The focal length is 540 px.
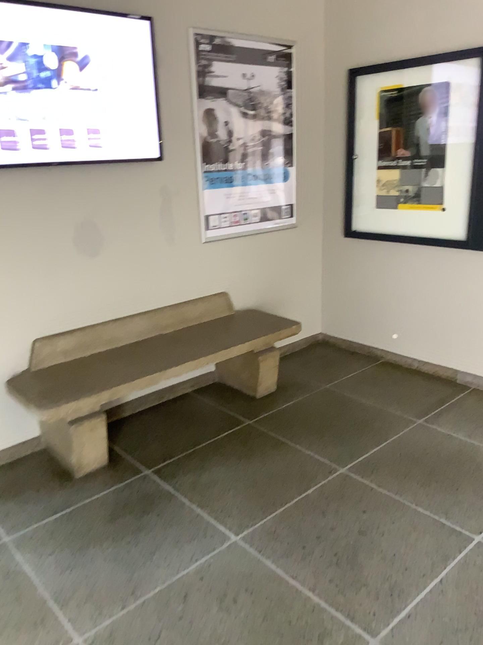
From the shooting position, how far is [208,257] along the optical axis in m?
3.53

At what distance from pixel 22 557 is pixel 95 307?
1.36m

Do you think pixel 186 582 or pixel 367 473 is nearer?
pixel 186 582

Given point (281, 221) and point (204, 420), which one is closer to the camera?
point (204, 420)

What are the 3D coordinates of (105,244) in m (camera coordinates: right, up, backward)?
(-0.76, 0.40, -3.02)

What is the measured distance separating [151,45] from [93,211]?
3.11 ft

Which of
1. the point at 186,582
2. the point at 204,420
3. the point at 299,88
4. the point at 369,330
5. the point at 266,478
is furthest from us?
the point at 369,330

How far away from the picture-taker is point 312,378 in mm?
3668

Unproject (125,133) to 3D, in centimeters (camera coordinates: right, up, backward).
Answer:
(-62, 98, -289)

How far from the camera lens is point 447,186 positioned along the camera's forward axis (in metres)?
3.31

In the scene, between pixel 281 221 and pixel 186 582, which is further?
pixel 281 221

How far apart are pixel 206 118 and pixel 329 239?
140 centimetres

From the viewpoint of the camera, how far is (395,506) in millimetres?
2324

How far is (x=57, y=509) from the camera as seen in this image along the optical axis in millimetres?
2396

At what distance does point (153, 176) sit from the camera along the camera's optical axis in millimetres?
3129

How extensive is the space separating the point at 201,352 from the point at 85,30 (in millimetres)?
1730

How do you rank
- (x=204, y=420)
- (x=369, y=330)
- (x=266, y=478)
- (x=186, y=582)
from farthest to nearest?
1. (x=369, y=330)
2. (x=204, y=420)
3. (x=266, y=478)
4. (x=186, y=582)

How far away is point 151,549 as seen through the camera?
7.01 feet

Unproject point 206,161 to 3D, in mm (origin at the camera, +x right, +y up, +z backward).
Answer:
(-213, 960, -3348)

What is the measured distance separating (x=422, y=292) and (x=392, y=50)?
1553 mm

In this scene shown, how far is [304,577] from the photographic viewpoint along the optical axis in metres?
1.96

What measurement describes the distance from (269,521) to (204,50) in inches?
103

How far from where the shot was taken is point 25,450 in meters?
2.81
